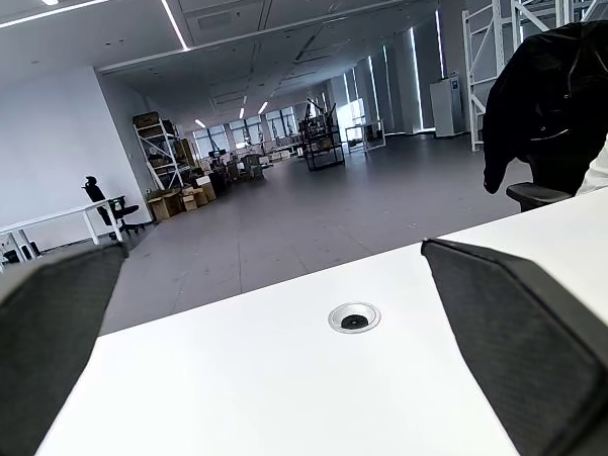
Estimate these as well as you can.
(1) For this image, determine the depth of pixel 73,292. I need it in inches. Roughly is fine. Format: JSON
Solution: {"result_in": 3}
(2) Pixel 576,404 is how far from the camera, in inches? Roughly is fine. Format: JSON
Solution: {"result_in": 2}
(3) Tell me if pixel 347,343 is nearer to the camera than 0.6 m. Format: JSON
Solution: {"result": true}
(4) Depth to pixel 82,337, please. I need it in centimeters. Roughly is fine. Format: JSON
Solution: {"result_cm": 7}
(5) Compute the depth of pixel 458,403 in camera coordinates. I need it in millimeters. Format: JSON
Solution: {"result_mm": 244}
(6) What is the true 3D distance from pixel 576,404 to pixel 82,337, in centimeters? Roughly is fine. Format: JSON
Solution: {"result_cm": 10}
